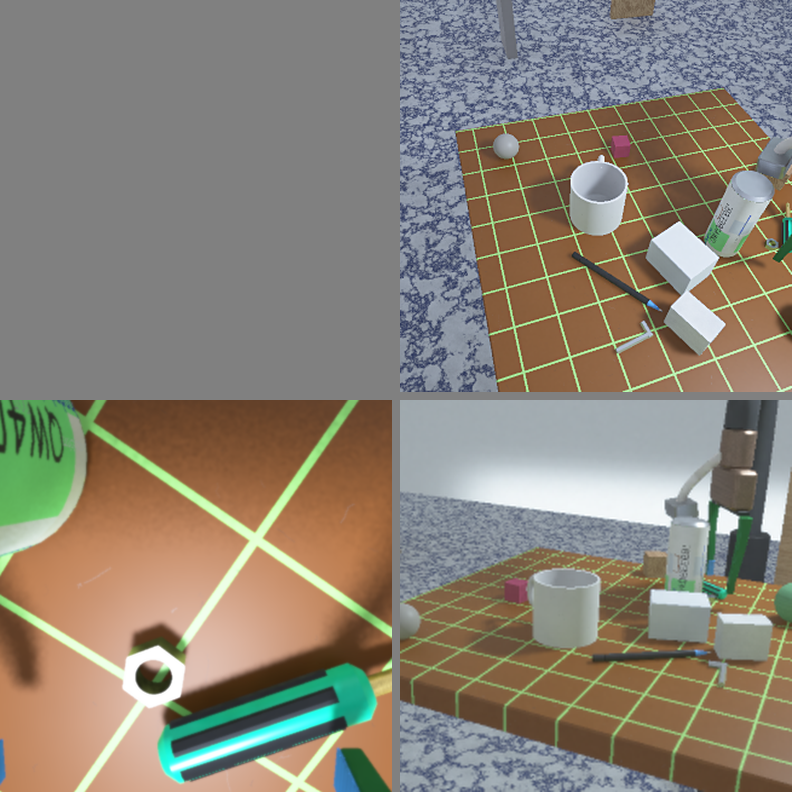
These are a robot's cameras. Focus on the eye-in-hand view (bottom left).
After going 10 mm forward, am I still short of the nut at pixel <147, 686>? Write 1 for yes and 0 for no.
1
